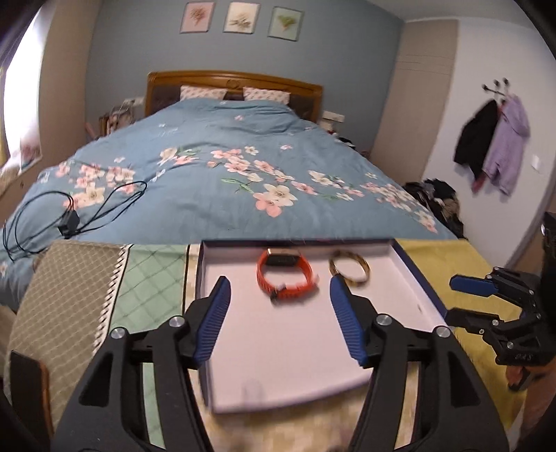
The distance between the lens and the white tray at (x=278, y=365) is 163 millimetres.
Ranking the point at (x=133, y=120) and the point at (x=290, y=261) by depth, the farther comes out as the point at (x=133, y=120).
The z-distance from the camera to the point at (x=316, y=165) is 937 millimetres.
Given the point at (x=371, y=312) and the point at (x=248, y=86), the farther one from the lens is the point at (x=248, y=86).
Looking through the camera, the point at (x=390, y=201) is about 752 millimetres away.
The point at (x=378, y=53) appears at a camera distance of 1689 millimetres.
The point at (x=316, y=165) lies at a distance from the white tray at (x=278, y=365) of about 884 millimetres.
